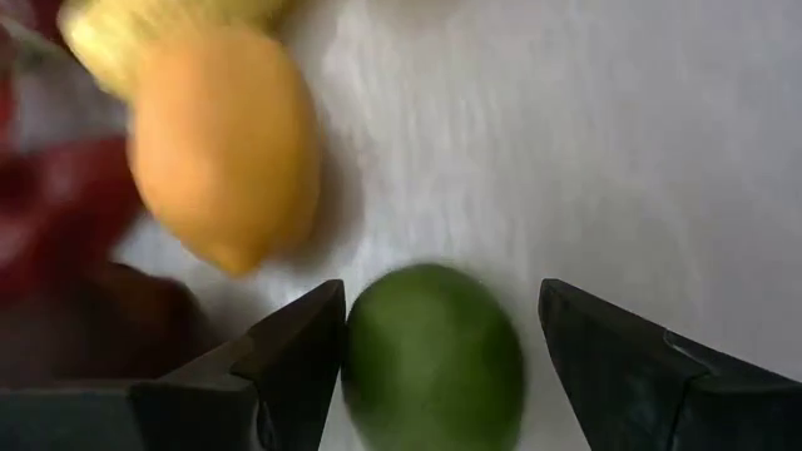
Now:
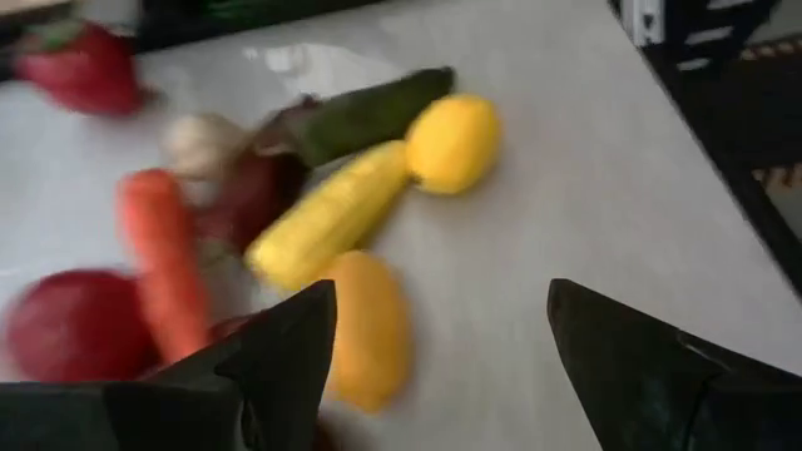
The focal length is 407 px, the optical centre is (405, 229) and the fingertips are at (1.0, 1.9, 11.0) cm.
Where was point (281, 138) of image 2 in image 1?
out of view
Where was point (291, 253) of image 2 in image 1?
[117, 27]
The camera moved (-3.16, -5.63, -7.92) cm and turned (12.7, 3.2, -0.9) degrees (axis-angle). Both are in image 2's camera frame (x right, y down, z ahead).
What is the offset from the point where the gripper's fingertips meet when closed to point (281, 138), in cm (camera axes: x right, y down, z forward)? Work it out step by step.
In image 1: out of view, so can't triangulate
Depth ≈ 24.3 cm
Right of the camera = (x − centre x) × depth ÷ focal length = (281 − 405) × 24.3 ÷ 407 = -7.4 cm
Down from the camera = (y − centre y) × depth ÷ focal length = (138 − 229) × 24.3 ÷ 407 = -5.4 cm
Offset = (right, down, depth) − fingertips = (-7.4, -5.4, 24.3) − (1.0, 1.9, 11.0) = (-8.4, -7.3, 13.3) cm
Between the fingers? no
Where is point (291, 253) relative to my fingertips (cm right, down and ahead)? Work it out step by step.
In image 1: (117, 27)
Lens distortion: small
Corrected for the turn = (117, 27) rotated by (-12.7, -3.2, 0.9) degrees = (110, 120)
Disparity in x = 110 − 291 = -181 px
Pixels from centre = 110 − 405 = -295 px
Depth = (focal length × move right − pixels from centre × move ahead) ÷ disparity = (407 × (-3.16) − (-295) × (-7.92)) ÷ (-181) = (-1286.12 − 2336.4) ÷ (-181) = -3622.52 ÷ (-181) = 20.0 cm
Right of the camera = (x − centre x) × depth ÷ focal length = (291 − 405) × 20.0 ÷ 407 = -5.6 cm
Down from the camera = (y − centre y) × depth ÷ focal length = (253 − 229) × 20.0 ÷ 407 = 1.2 cm
Offset = (right, down, depth) − fingertips = (-5.6, 1.2, 20.0) − (1.0, 1.9, 11.0) = (-6.6, -0.7, 9.0) cm
Between the fingers? no
